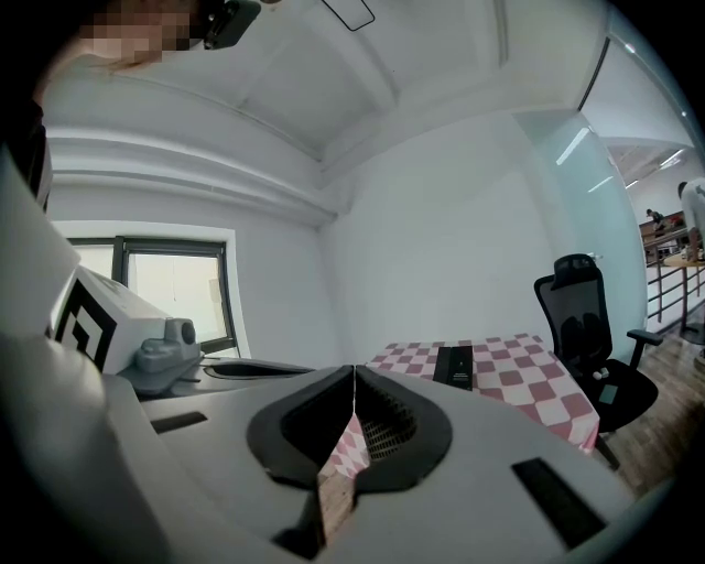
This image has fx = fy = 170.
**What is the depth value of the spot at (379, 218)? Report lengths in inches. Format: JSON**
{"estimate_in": 62}

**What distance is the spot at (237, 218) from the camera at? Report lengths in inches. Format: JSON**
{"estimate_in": 47}

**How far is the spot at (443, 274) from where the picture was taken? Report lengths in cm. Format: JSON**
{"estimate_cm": 130}

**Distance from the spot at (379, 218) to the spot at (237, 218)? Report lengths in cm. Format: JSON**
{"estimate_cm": 130}

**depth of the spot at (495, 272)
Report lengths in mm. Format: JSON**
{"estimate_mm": 1079}

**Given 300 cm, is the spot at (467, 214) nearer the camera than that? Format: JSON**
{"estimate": true}

